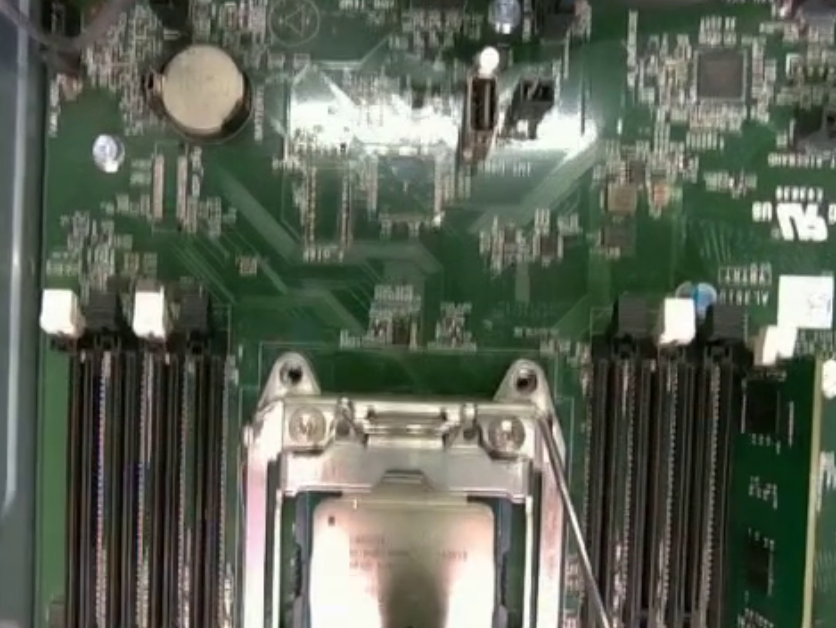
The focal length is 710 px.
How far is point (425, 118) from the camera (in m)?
0.17
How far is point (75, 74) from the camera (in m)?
0.17
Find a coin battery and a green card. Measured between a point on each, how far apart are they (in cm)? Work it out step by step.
Coin battery: pixel (204, 93), depth ≈ 16.4 cm
Green card: pixel (770, 539), depth ≈ 14.7 cm
Difference in the image plane ≈ 15.9 cm
Depth difference = 16.4 − 14.7 = 1.7 cm
Distance = √(difference in the image plane² + depth difference²) = √(15.9² + 1.7²) = 16.0 cm
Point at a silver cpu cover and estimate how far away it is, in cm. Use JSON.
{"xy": [275, 546], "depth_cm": 17.0}
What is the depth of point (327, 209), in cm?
17.0
